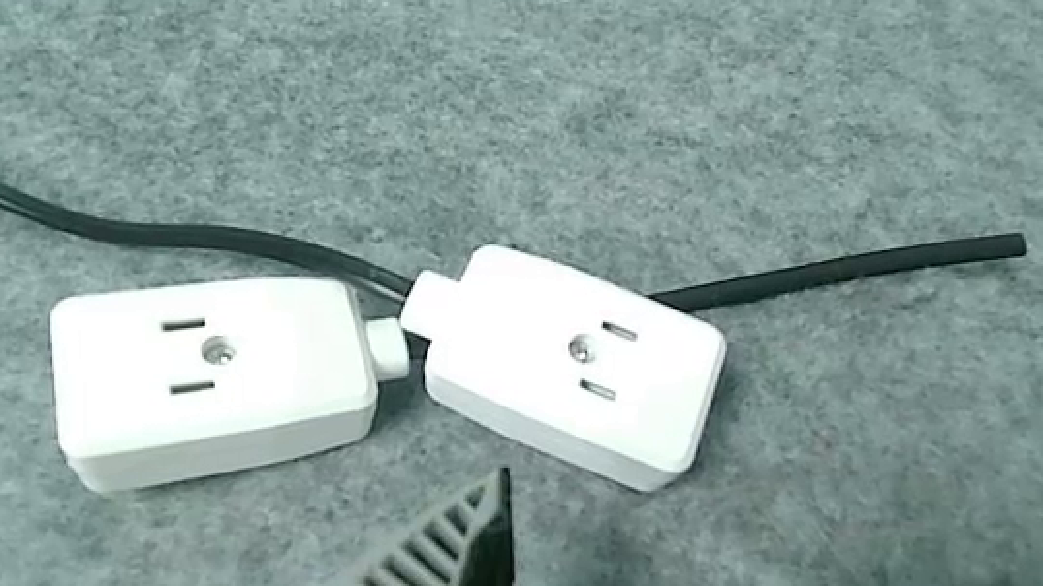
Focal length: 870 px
(1) If someone named the wrong side of the tilted outlet block at pixel (x=574, y=365) for the straight-lying outlet block at pixel (x=206, y=373) from the camera's view, which side would a correction say: right or left?
(1) right (2) left
Solution: 2
(2) An arrow in the image starts at the tilted outlet block at pixel (x=574, y=365) and ends at the straight-lying outlet block at pixel (x=206, y=373). Ignoring vertical movement, which way does it point, left or right?
(1) right (2) left
Solution: 2
